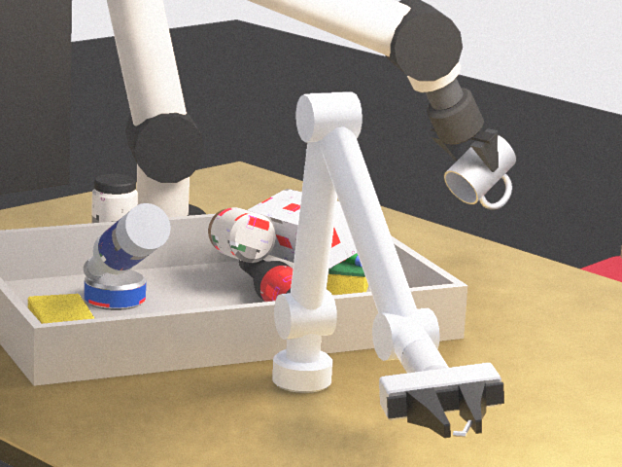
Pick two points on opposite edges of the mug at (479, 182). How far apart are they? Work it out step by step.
Physical size ≈ 11.3 cm
Edges: (462, 200), (512, 150)
Size in the image = sqrt((512 - 462)^2 + (200 - 150)^2) = 71 px
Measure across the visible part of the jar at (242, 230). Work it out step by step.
Physical size ≈ 6.8 cm
Edges: (233, 257), (249, 211)
Size in the image = sqrt((249 - 233)^2 + (257 - 211)^2) = 49 px
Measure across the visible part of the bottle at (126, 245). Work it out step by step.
Physical size ≈ 5.9 cm
Edges: (111, 225), (139, 262)
Size in the image = sqrt((139 - 111)^2 + (262 - 225)^2) = 46 px
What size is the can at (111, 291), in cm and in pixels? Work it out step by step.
Physical size ≈ 8.5 cm
Edges: (83, 295), (145, 287)
Size in the image = sqrt((145 - 83)^2 + (295 - 287)^2) = 63 px
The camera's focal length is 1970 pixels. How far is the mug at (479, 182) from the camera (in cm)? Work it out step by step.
Distance from the camera = focal length * physical size / size in the image = 1970 * 11.3 / 71 = 313.5 cm
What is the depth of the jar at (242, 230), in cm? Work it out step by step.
Distance from the camera = focal length * physical size / size in the image = 1970 * 6.8 / 49 = 273.4 cm
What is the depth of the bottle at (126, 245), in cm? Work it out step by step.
Distance from the camera = focal length * physical size / size in the image = 1970 * 5.9 / 46 = 252.7 cm
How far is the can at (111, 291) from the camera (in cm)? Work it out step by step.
Distance from the camera = focal length * physical size / size in the image = 1970 * 8.5 / 63 = 265.8 cm
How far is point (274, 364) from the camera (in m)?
2.451
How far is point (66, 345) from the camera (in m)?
2.417
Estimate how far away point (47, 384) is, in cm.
242.2
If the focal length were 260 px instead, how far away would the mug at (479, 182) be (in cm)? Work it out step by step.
Distance from the camera = focal length * physical size / size in the image = 260 * 11.3 / 71 = 41.4 cm
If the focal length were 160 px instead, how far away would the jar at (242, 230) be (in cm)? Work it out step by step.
Distance from the camera = focal length * physical size / size in the image = 160 * 6.8 / 49 = 22.2 cm
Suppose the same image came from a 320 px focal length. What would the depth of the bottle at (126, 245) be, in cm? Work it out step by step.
Distance from the camera = focal length * physical size / size in the image = 320 * 5.9 / 46 = 41.0 cm
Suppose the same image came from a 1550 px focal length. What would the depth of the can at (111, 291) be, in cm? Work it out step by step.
Distance from the camera = focal length * physical size / size in the image = 1550 * 8.5 / 63 = 209.1 cm
